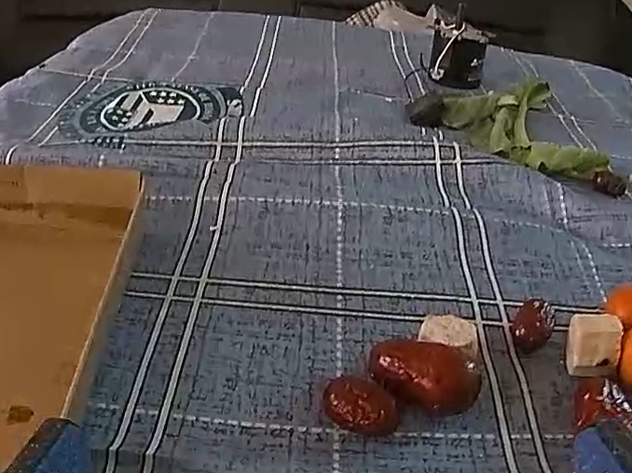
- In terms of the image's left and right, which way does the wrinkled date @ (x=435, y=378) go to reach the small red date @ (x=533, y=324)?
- right
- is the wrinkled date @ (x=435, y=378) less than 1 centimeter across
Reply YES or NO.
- NO
